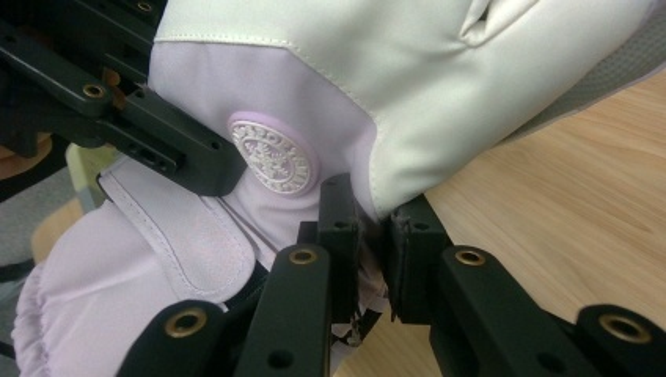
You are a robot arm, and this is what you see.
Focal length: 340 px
Prompt: How far away from the viewer does the spot at <468, 120> sit? Report lengths in centimeters.
Response: 7.1cm.

Prompt: Am I right that the spot at <633, 267> is closer to the camera than the spot at <302, 128>, or not? Return a boolean.
Response: False

Prompt: From this vantage point, how far off is the spot at <467, 239>? Report lengths in centimeters.
Response: 26.7cm.

